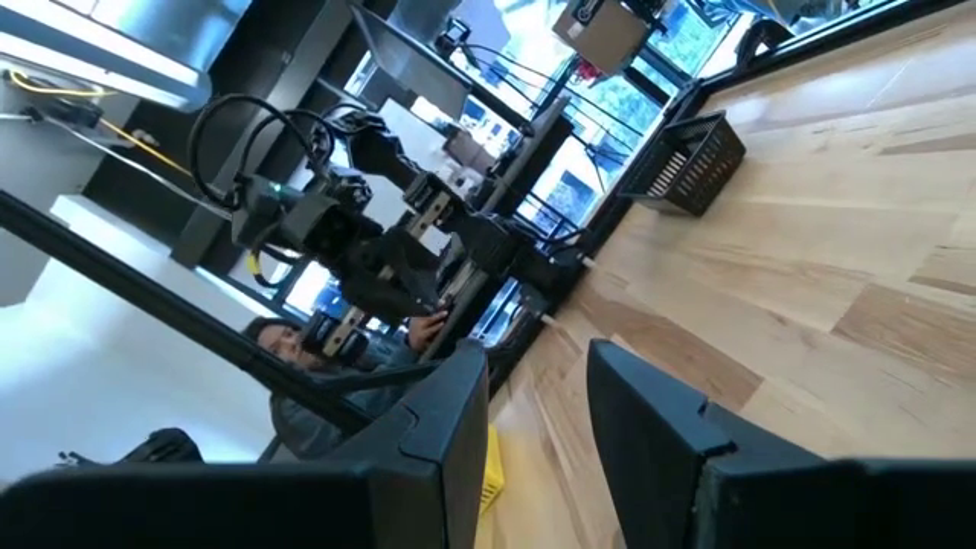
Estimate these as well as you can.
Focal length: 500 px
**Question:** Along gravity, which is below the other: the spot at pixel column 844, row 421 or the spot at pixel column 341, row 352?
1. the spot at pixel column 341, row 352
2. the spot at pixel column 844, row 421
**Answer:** 2

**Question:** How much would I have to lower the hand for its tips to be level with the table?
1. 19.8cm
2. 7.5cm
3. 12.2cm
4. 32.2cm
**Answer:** 1

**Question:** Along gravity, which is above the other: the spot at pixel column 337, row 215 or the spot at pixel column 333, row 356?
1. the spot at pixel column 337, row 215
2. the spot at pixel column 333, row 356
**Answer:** 1

